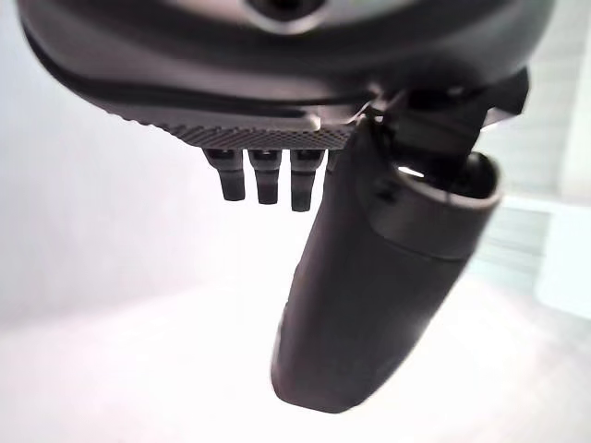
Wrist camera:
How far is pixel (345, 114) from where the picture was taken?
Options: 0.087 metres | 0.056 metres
0.056 metres
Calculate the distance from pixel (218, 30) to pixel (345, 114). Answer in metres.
0.027 metres
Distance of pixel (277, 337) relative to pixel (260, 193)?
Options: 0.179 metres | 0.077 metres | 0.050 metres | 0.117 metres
0.077 metres
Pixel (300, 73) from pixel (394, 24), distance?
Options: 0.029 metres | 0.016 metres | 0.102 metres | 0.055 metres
0.016 metres
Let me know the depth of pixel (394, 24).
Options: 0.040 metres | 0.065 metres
0.040 metres
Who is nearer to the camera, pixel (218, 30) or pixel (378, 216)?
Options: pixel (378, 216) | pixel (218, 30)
pixel (218, 30)
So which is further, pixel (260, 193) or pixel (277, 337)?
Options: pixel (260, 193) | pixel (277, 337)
pixel (260, 193)
